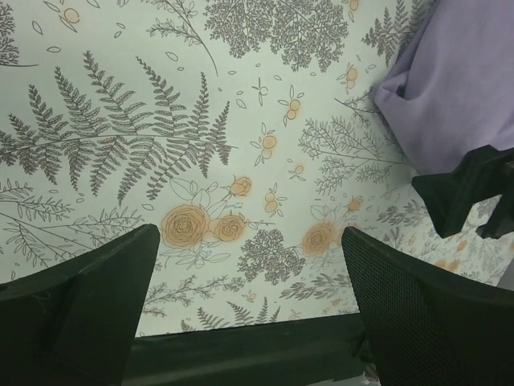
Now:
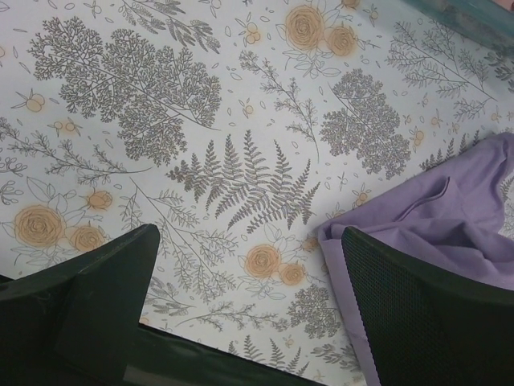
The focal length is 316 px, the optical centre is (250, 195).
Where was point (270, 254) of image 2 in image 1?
[192, 215]
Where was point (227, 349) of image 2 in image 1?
[180, 329]
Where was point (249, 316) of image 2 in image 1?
[192, 289]
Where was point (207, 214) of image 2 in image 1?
[80, 194]
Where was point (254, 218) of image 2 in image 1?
[152, 178]
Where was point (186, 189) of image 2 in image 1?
[28, 171]
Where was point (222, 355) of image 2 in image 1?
[178, 336]
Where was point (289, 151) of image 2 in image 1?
[167, 69]
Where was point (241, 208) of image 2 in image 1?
[127, 171]
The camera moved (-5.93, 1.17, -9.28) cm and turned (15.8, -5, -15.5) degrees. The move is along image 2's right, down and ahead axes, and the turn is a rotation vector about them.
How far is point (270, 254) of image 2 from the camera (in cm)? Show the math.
In image 1: (192, 215)
Lens distortion: small
Without the rotation = (192, 215) rotated by (-15.8, 5, 15.5) degrees = (202, 291)
Parallax in x = 202 - 270 = -68 px
Pixels from centre = 202 - 250 = -48 px
Depth = (focal length * move right - pixels from centre * move ahead) / parallax = (316 * (-5.93) - (-48) * (-9.28)) / (-68) = (-1873.88 - 445.44) / (-68) = -2319.32 / (-68) = 34.1 cm
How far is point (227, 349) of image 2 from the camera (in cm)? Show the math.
In image 1: (180, 329)
Lens distortion: small
Without the rotation = (180, 329) rotated by (-15.8, 5, 15.5) degrees = (149, 418)
Parallax in x = 149 - 227 = -78 px
Pixels from centre = 149 - 250 = -101 px
Depth = (focal length * move right - pixels from centre * move ahead) / parallax = (316 * (-5.93) - (-101) * (-9.28)) / (-78) = (-1873.88 - 937.28) / (-78) = -2811.16 / (-78) = 36.0 cm
